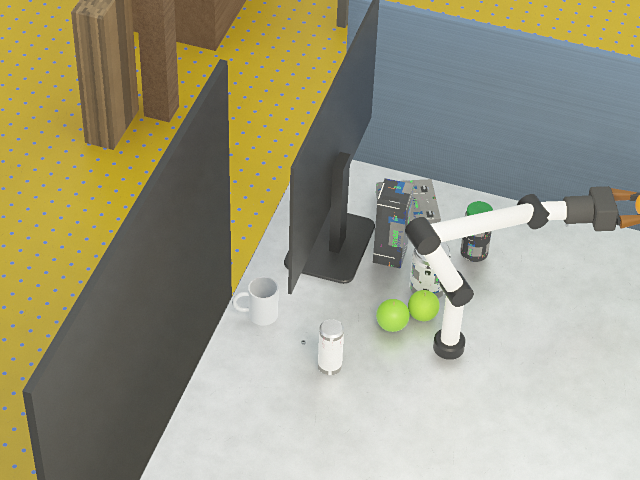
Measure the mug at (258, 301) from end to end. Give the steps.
True size ≈ 10.3 cm
Opposite edges: (232, 301), (277, 301)
Apparent size = 277 - 232 = 45 px
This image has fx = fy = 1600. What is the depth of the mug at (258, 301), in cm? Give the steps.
Distance from the camera = focal length × true size / apparent size = 1600 × 10.3 / 45 = 366.2 cm
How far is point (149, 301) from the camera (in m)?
3.79
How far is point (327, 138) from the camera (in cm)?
343.9
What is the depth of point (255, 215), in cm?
495.2
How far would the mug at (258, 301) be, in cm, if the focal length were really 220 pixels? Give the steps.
Distance from the camera = focal length × true size / apparent size = 220 × 10.3 / 45 = 50.4 cm
